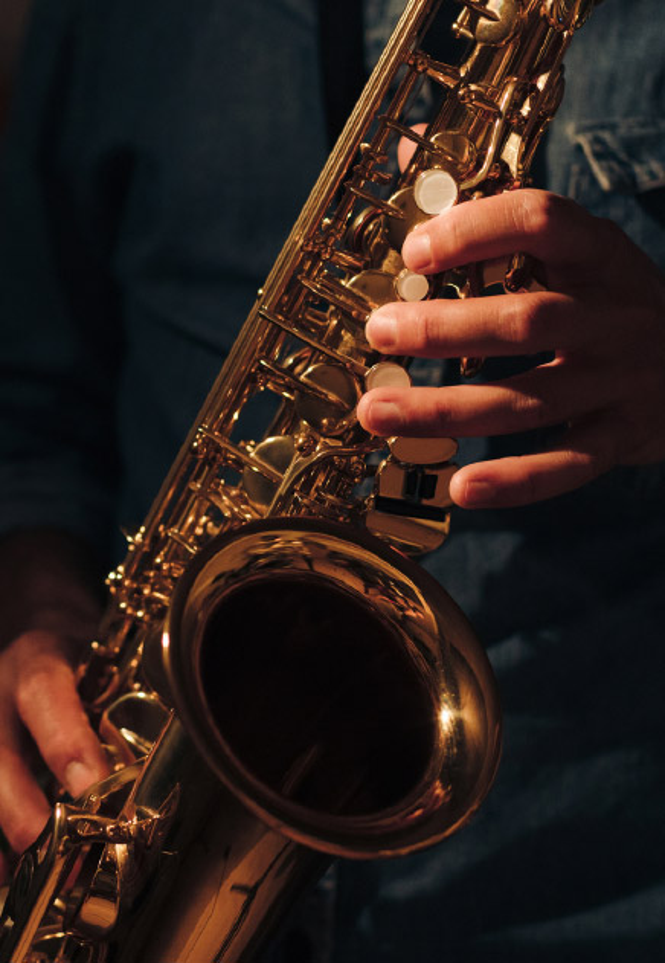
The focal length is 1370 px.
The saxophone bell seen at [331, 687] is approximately 122mm in width.
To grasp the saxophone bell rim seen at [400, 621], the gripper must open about 119mm.
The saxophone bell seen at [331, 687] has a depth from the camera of 466mm.
